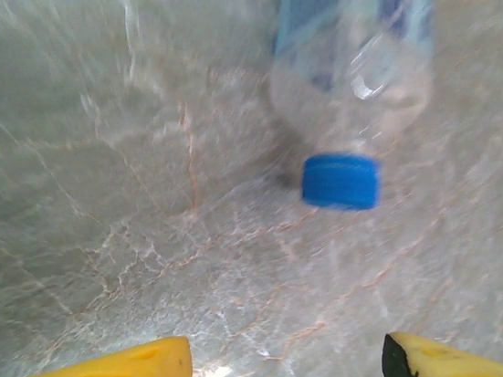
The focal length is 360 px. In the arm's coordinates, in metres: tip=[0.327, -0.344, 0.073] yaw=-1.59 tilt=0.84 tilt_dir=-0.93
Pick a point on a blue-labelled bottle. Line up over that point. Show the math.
Blue-labelled bottle: pixel (352, 73)
Going straight down, the gripper lands at: (185, 314)
Error right in the picture ≈ 0.043 m
Error up in the picture ≈ 0.089 m
Picture right, in the arm's axes = (cos(yaw), sin(yaw)) = (cos(-1.59), sin(-1.59)) = (-0.019, -1.000)
Picture up, in the arm's axes = (-sin(yaw), cos(yaw)) = (1.000, -0.019)
Move = error right × picture right + error up × picture up = 0.043 × (-0.019, -1.000) + 0.089 × (1.000, -0.019) = (0.088, -0.045) m
Goal = tip + move = (0.327, -0.344) + (0.088, -0.045) = (0.415, -0.389) m
Distance to move = √(0.088² + (-0.045)²) = 0.099 m
Lined up to begin with (within 0.02 m)? 0.099 ≥ 0.02, so no
